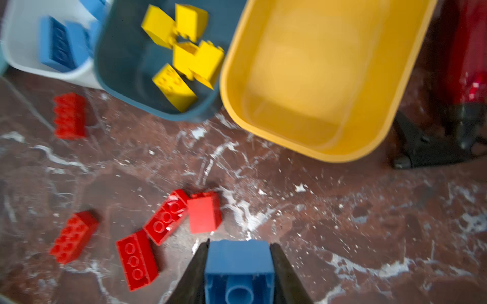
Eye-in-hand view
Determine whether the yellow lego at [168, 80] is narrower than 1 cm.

no

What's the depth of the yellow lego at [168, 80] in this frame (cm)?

about 23.5 cm

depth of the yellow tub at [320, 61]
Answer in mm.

about 225 mm

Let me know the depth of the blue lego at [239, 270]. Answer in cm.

about 7.2 cm

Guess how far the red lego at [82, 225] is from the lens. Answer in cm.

about 24.7 cm

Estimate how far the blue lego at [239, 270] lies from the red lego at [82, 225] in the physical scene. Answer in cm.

about 28.9 cm

